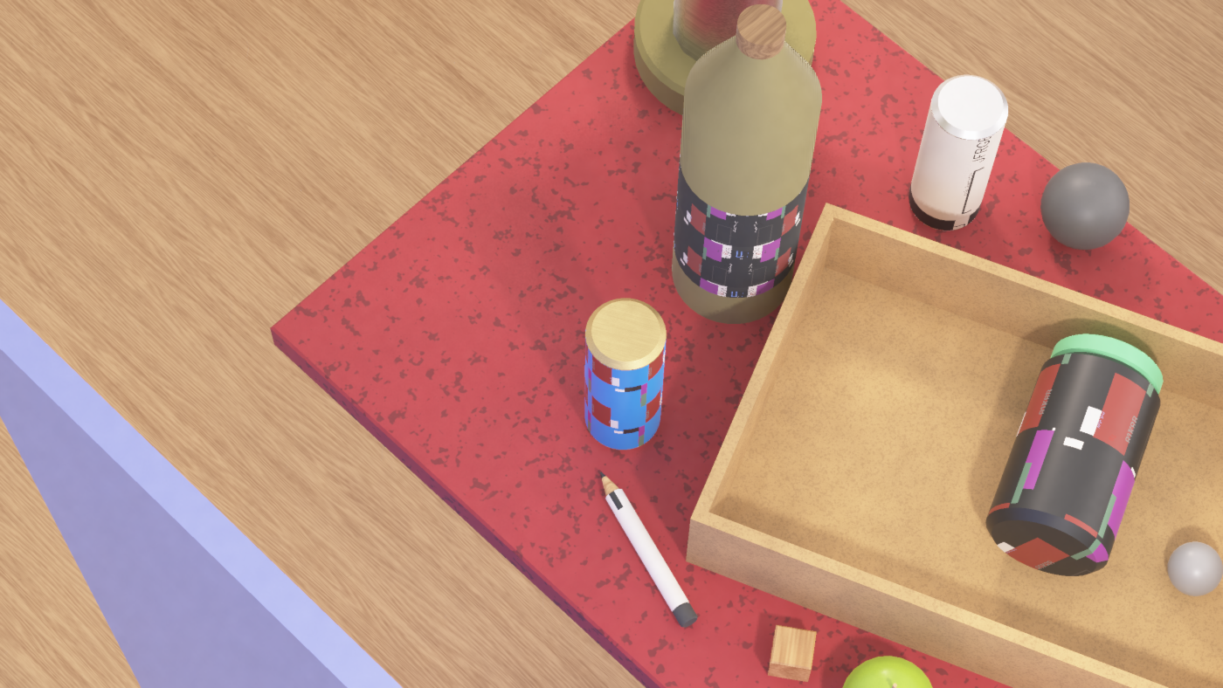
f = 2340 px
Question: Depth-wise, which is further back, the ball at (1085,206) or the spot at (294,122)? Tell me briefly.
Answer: The spot at (294,122) lies farther out.

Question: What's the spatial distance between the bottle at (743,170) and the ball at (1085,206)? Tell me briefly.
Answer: roughly 30 cm

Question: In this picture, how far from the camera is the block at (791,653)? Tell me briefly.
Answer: It's 154 cm away.

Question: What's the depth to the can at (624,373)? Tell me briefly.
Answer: Depth: 152 cm.

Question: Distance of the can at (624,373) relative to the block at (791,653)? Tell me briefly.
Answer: I get 22 cm.

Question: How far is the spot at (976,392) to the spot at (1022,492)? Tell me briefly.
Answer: 13 cm

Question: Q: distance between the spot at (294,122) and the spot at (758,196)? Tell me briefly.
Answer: It's about 138 cm.

